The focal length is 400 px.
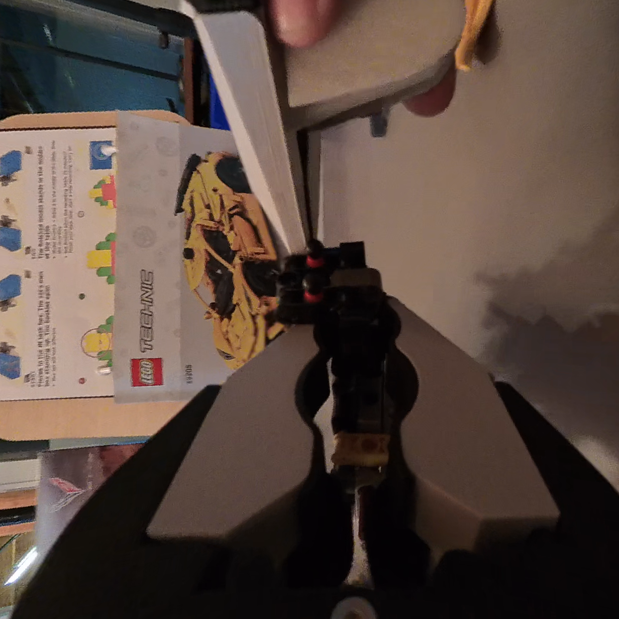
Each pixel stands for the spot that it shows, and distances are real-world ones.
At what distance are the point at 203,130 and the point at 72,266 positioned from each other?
194mm

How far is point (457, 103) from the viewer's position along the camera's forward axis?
0.20 meters

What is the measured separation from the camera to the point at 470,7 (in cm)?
18.6

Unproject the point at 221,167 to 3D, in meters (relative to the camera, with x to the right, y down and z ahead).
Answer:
(-0.083, -0.139, 0.435)

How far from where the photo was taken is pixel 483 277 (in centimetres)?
18.0

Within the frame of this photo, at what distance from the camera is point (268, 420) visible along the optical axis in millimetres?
85

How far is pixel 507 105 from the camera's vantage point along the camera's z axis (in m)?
0.17

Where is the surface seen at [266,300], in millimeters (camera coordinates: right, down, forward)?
(-39, -7, 410)

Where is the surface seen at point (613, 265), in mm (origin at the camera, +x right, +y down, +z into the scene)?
(97, -14, 118)

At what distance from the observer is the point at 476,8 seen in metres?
0.18

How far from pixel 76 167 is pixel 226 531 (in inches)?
19.93

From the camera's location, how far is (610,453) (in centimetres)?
11.5

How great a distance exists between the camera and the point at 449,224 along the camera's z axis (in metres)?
0.21

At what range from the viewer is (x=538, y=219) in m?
0.15

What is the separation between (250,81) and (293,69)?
0.01 meters
